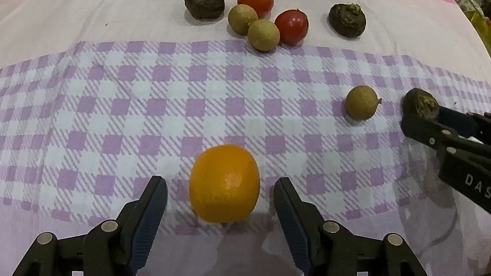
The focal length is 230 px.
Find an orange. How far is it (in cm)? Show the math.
Position in the image: (225, 175)
Edge pixels: (189, 183), (259, 183)
Apparent size = 259 − 189 = 70 px
Actual size ≈ 3.3 cm
Depth = focal length × actual size / apparent size = 230 × 3.3 / 70 = 10.8 cm
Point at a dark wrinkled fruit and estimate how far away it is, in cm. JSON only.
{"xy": [204, 3], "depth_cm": 16.5}
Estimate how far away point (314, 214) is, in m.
0.082
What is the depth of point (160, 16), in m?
0.184
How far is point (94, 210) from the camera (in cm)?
11.3
